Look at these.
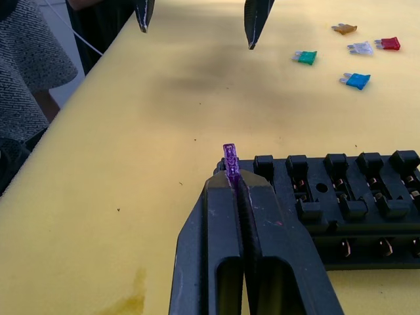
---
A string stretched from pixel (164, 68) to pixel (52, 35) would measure 56 centimeters.
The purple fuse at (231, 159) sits 11 centimeters from the camera.
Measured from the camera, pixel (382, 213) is 11 centimeters away.
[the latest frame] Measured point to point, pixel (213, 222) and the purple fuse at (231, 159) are 5 centimeters apart.
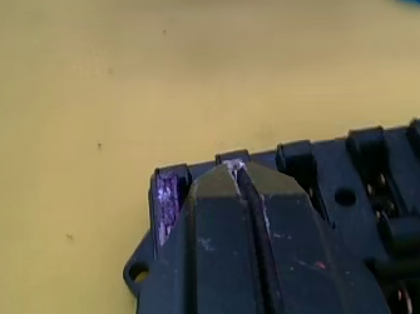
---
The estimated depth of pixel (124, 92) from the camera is 18 centimeters.
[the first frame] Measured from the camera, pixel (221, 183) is 8 centimeters away.
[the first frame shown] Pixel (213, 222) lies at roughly 6 centimeters from the camera.
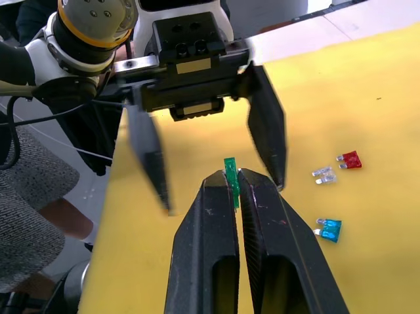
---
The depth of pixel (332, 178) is 25 centimeters.
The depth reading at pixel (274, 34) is 53 centimeters.
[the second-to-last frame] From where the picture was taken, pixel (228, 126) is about 17 centimeters away.
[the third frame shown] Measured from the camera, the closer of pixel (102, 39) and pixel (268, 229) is pixel (268, 229).
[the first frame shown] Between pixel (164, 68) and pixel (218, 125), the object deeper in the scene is pixel (164, 68).
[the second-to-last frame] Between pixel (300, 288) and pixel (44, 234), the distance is 10 centimeters.
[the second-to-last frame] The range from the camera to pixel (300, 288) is 6 centimeters.
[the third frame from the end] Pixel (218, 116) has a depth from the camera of 19 centimeters.
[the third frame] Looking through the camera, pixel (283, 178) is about 13 centimeters away.
